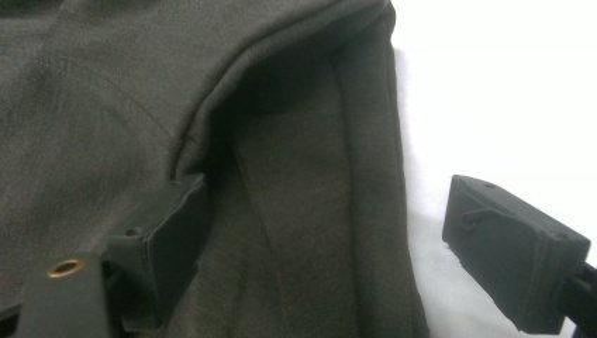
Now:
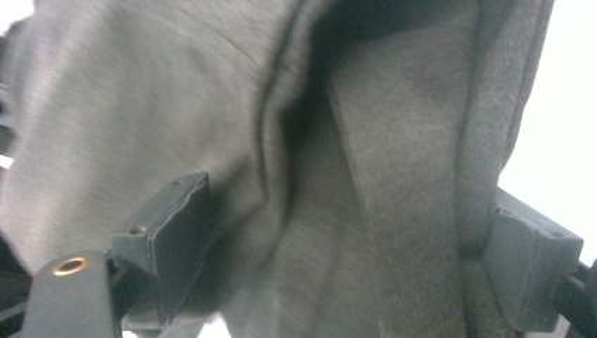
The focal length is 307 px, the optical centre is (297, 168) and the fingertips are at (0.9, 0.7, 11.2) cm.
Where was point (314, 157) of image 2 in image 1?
[223, 204]
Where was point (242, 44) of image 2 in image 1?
[159, 118]
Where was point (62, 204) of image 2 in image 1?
out of view
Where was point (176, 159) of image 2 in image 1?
[87, 202]
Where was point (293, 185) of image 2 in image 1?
[206, 226]
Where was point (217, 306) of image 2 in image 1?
out of view
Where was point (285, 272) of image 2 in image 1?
[199, 304]
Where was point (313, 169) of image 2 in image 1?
[222, 215]
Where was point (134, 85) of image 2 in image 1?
[49, 133]
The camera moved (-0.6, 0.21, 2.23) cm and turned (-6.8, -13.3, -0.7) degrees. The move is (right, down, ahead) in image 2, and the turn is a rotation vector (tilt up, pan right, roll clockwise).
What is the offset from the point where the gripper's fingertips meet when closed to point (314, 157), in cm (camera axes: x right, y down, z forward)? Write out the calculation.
Same point in image 1: (223, 204)
Lens distortion: small
Without the rotation = (223, 204) rotated by (6.8, 13.3, 0.7) degrees = (296, 166)
Parallax in x = 296 - 314 = -18 px
Pixels from centre = 296 - 297 = -1 px
Depth = (focal length · move right - pixels from centre · move ahead) / parallax = (307 · (-0.6) - (-1) · 2.23) / (-18) = (-184.2 - (-2.23)) / (-18) = -181.97 / (-18) = 10.1 cm
Right of the camera = (x - centre x) · depth / focal length = (314 - 297) · 10.1 / 307 = 0.6 cm
Down from the camera = (y - centre y) · depth / focal length = (157 - 168) · 10.1 / 307 = -0.4 cm
Offset = (right, down, depth) - fingertips = (0.6, -0.4, 10.1) - (0.9, 0.7, 11.2) = (-0.3, -1.1, -1.1) cm
Between the fingers? maybe
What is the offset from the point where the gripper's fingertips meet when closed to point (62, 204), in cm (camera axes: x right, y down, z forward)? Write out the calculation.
Same point in image 1: out of view, so can't triangulate
Estimated depth ≈ 16.4 cm
Right of the camera ≈ -12.7 cm
Down from the camera ≈ 2.0 cm
Offset = (right, down, depth) - fingertips = (-12.7, 2.0, 16.4) - (0.9, 0.7, 11.2) = (-13.6, 1.3, 5.2) cm
Between the fingers? no
